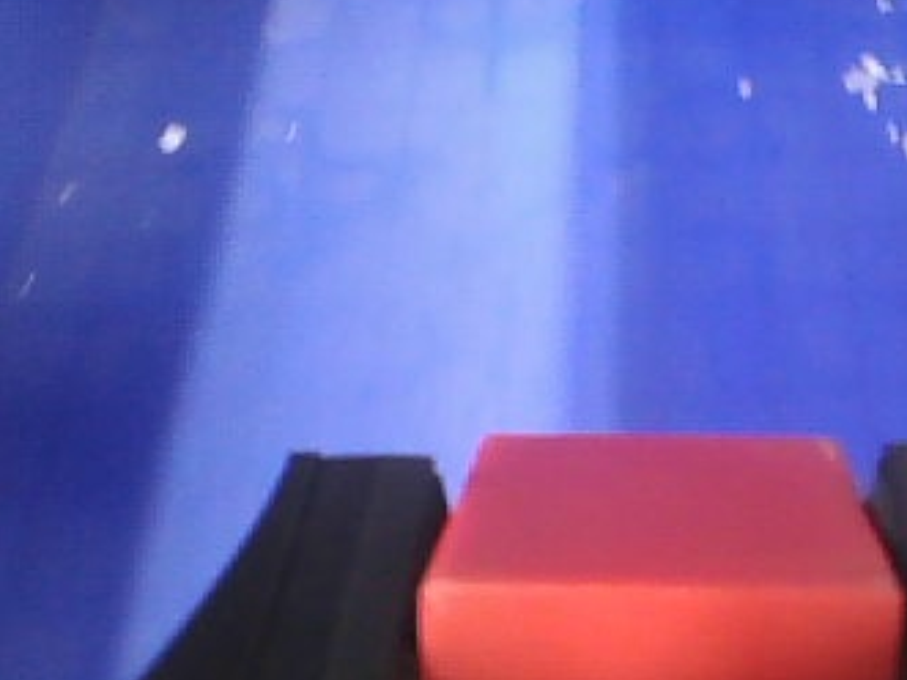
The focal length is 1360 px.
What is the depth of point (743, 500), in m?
0.107
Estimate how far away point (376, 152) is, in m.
0.485
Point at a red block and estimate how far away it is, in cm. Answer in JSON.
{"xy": [664, 618], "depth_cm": 9.3}
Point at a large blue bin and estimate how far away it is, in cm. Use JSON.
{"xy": [376, 6], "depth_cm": 53.0}
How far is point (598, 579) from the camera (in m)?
0.093
